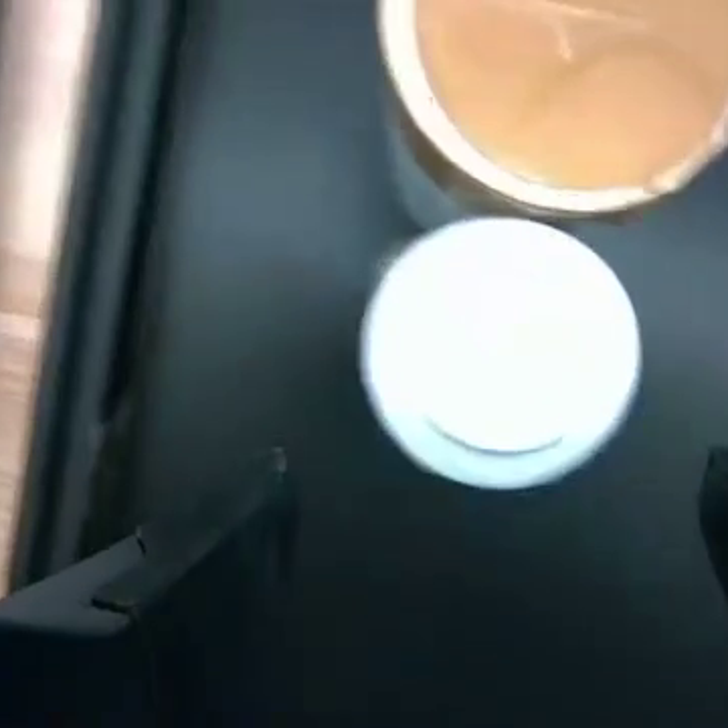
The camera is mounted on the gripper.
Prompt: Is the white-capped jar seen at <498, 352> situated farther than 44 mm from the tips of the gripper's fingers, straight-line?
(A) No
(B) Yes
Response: A

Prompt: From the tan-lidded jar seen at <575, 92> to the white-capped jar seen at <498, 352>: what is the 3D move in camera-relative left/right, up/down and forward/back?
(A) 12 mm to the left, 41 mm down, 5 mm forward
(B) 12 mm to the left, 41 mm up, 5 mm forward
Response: A

